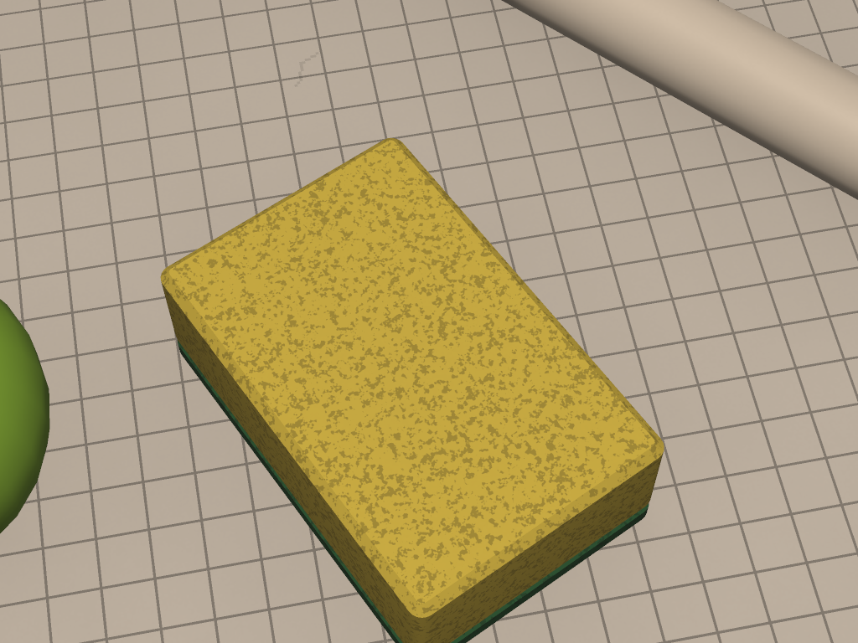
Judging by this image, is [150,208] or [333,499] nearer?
[333,499]

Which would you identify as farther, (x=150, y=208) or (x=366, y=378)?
(x=150, y=208)

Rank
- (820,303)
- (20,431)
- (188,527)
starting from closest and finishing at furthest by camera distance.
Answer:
(20,431) < (188,527) < (820,303)

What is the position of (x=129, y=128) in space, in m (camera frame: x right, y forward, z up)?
(-0.072, 0.416, 0.046)

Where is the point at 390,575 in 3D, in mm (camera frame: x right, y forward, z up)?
(-7, 325, -48)

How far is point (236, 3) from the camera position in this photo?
0.435m

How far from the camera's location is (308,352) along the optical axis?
1.139 ft

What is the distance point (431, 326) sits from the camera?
1.148 ft

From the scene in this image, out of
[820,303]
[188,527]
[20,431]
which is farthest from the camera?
[820,303]

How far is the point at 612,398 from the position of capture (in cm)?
34.2

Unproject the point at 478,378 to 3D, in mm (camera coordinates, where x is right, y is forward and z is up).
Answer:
(10, 344, -11)

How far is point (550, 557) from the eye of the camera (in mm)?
343

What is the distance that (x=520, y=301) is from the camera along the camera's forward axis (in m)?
0.353

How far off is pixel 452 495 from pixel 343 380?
3.3cm

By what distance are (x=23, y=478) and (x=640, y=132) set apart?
16.9 cm

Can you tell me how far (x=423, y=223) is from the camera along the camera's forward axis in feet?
1.188

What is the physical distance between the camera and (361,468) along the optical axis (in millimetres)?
335

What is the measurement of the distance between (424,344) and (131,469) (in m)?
0.073

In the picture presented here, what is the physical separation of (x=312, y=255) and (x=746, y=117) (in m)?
0.110

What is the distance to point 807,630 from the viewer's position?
354 millimetres

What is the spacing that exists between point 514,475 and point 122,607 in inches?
3.46

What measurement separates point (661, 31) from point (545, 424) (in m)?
0.111
